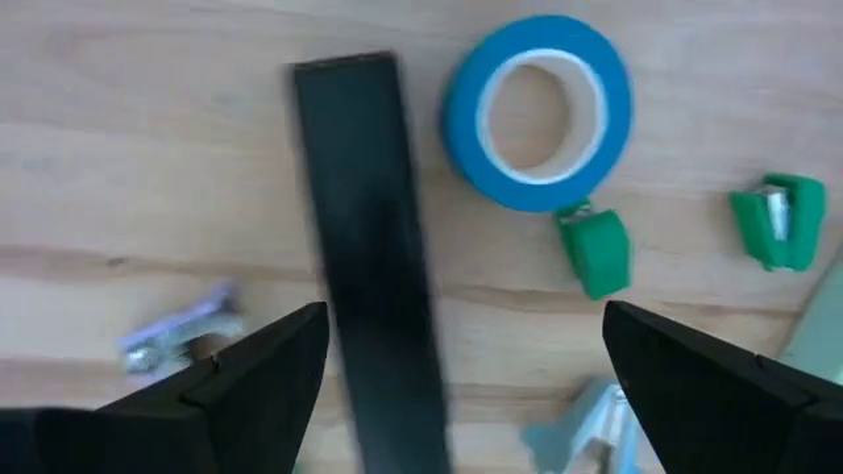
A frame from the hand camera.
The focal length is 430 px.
To center the long black stapler seen at (368, 250) on the tool axis, the gripper moves 2.7 cm to the left and 0.9 cm up.
Looking down the gripper's axis, the fingertips are behind the long black stapler seen at (368, 250) by 2.2 cm.
